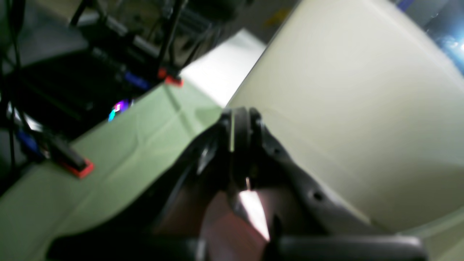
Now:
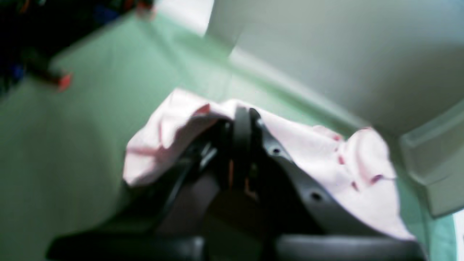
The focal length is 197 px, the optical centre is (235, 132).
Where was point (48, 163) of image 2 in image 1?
out of view
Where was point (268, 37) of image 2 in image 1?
[285, 123]
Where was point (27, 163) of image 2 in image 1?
out of view
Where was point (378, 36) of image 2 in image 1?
[386, 145]
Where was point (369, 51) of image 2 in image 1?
[376, 155]
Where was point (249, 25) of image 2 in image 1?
[268, 110]
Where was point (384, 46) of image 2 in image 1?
[390, 154]
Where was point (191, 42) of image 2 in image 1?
[212, 117]
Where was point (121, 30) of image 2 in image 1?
[148, 101]
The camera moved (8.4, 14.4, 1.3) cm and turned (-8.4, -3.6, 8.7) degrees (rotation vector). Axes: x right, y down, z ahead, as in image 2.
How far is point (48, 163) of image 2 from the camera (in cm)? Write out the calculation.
Same point in image 1: out of view, so can't triangulate
Depth by eye ≈ 29.9 cm
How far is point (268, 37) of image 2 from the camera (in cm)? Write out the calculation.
Same point in image 1: (285, 123)
Lens distortion: small
With the camera's turn undone = (285, 123) rotated by (8.4, 3.6, -8.7) degrees = (295, 85)
Parallax in y = 85 − 37 = 48 px
Pixels from centre = 85 − 132 = -47 px
Depth = (focal length × move down − pixels from centre × move ahead) ÷ parallax = (197 × 14.4 − (-47) × 1.3) ÷ 48 = (2836.8 − (-61.1)) ÷ 48 = 2897.9 ÷ 48 = 60.4 cm
